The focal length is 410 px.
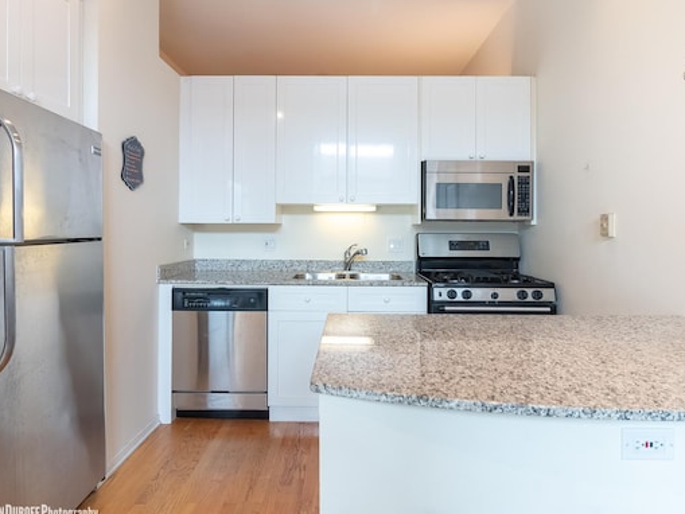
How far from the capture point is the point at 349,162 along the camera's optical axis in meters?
2.99

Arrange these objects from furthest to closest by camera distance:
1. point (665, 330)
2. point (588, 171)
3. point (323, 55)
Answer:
point (323, 55) > point (588, 171) > point (665, 330)

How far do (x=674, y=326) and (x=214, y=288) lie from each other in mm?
2393

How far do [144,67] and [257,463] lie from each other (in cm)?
236

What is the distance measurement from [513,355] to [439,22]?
3.04m

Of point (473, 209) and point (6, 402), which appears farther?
point (473, 209)

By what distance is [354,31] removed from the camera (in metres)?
3.38

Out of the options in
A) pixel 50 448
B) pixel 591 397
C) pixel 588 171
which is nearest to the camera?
pixel 591 397

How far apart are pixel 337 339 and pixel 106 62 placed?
1876 mm

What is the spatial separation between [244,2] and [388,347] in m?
2.89

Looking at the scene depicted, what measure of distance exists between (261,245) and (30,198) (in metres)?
2.04

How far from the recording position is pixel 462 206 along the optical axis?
2.88m

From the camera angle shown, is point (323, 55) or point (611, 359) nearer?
point (611, 359)

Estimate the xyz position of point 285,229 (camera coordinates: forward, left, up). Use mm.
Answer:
(3415, 465, 230)

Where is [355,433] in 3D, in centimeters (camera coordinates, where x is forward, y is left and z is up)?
(93, -3, -40)

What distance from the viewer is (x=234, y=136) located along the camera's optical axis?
9.90 feet

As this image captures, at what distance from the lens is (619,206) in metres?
1.88

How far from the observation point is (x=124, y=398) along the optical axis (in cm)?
231

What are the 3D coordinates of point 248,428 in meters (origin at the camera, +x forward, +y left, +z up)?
(2.66, 0.60, -1.10)

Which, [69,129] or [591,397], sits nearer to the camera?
[591,397]

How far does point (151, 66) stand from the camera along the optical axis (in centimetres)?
255

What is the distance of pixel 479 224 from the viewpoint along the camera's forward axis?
10.7ft

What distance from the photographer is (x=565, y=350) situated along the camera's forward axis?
111 cm
